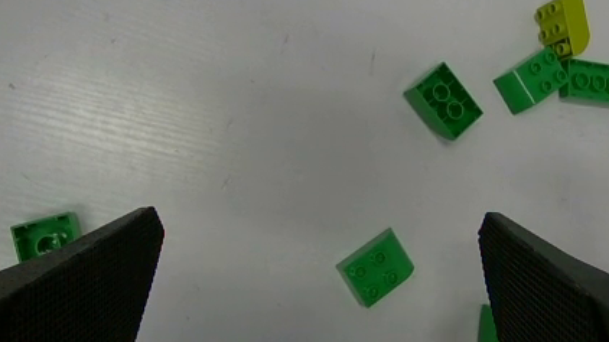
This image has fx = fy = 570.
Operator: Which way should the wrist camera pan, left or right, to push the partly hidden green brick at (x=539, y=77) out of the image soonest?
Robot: left
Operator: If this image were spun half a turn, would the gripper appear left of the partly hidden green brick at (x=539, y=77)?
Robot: no
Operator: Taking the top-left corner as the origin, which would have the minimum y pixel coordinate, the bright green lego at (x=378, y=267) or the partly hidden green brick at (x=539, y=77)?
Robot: the partly hidden green brick
